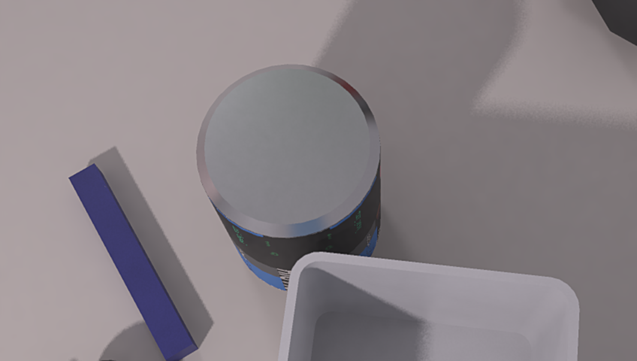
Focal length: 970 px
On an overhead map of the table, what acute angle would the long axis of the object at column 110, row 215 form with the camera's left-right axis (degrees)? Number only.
59
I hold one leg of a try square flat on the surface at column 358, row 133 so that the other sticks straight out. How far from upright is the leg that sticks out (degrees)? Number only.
0
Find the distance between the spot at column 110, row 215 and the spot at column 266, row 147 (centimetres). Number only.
12.9
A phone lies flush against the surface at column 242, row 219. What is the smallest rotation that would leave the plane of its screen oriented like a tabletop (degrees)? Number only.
45
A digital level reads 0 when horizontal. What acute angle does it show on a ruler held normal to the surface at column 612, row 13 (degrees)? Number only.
7
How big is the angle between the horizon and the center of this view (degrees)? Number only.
71
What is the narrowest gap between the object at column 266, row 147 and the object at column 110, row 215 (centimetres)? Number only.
4.0
